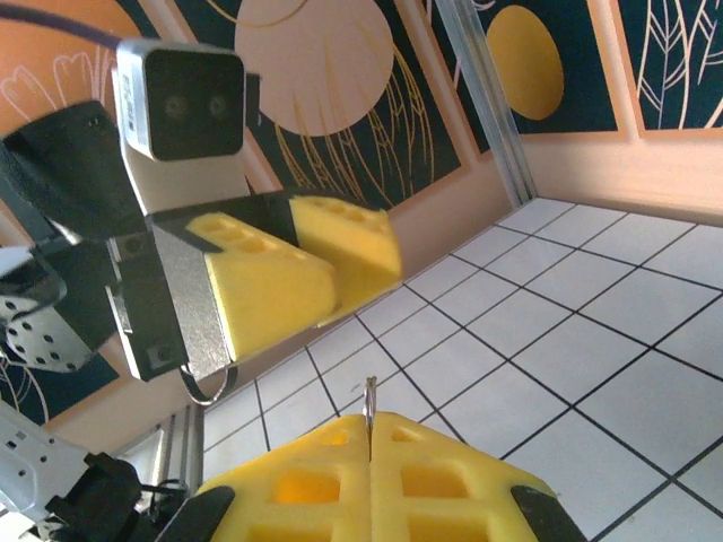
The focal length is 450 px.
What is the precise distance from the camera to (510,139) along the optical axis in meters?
0.816

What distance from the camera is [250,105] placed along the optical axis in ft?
0.645

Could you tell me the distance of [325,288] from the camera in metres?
0.133

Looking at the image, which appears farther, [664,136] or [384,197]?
[384,197]

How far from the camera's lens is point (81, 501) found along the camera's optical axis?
416 millimetres

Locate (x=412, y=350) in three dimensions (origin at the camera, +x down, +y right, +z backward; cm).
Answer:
(10.2, 7.1, -61.0)

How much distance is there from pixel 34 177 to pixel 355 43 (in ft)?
2.036

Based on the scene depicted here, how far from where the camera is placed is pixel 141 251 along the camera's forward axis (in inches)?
6.83

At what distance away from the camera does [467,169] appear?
0.833 meters

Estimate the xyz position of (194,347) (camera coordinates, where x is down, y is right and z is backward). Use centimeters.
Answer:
(2.4, -5.7, -15.2)

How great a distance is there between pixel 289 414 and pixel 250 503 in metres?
0.589

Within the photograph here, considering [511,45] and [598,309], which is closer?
[598,309]

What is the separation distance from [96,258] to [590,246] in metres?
0.595

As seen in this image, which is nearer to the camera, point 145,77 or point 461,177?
point 145,77

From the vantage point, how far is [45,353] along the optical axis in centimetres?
26.2

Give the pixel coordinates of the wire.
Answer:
[369,398]

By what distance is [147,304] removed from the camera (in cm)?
17.3

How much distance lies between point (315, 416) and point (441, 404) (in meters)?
0.180
